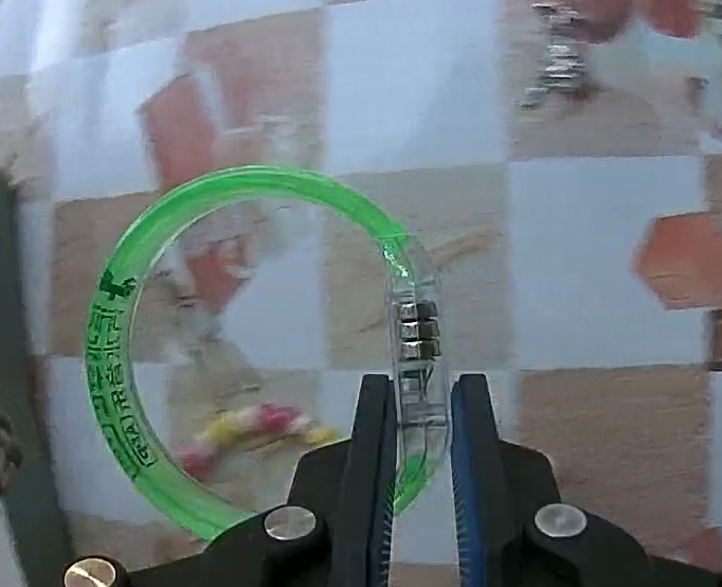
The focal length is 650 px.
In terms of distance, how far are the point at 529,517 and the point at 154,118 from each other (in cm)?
22.1

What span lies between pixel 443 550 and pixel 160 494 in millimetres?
109

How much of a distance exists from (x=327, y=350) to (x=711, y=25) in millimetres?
173

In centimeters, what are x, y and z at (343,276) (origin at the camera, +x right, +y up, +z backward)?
(-0.6, 0.6, -22.0)

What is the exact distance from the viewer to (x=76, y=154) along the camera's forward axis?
0.850 feet

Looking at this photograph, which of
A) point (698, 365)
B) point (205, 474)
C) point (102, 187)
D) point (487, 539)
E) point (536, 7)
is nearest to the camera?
point (487, 539)

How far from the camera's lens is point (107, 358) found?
5.62 inches

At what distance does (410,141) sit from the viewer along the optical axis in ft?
0.70

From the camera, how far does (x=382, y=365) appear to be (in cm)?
21.4

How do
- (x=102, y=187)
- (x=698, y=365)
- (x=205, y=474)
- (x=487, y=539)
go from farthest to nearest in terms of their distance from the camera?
(x=102, y=187) → (x=205, y=474) → (x=698, y=365) → (x=487, y=539)

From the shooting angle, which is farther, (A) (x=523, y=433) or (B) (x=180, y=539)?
(B) (x=180, y=539)

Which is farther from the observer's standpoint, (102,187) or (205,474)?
(102,187)

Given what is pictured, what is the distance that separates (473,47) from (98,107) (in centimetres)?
16.0

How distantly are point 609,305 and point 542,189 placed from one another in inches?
1.69

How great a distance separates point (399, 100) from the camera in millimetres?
217

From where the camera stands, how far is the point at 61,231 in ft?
0.85

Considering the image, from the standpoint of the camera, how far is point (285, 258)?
0.23 m

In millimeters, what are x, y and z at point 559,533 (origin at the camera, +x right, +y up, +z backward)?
(25, -31, -77)

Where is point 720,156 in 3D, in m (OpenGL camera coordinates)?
(0.115, 0.043, -0.183)

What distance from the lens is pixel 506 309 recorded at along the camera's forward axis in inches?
7.97

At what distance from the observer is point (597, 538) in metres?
0.07

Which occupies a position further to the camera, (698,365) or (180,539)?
(180,539)
